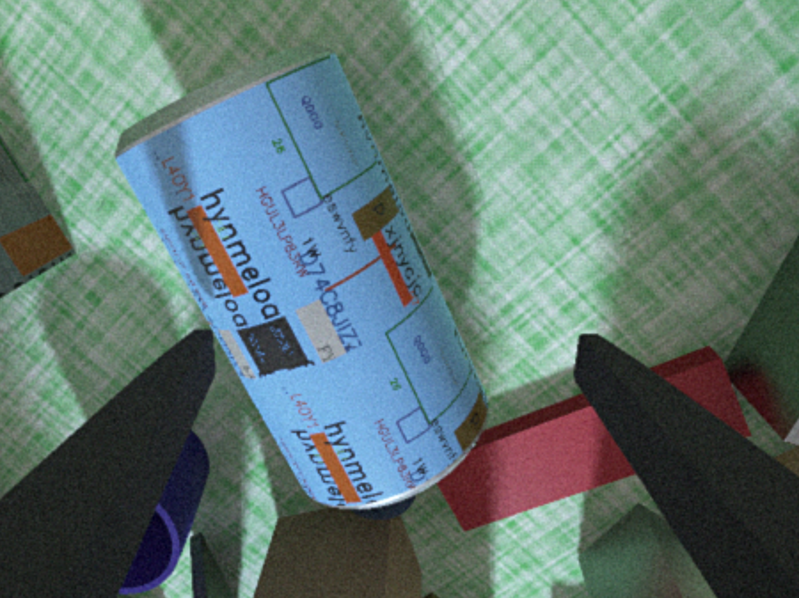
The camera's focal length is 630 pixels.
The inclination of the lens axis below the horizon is 68 degrees.
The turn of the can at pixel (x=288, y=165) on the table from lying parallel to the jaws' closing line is 65 degrees.
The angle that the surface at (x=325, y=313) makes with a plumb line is 75 degrees.
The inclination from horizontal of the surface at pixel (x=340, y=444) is 7 degrees.
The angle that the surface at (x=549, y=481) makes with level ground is 0 degrees.
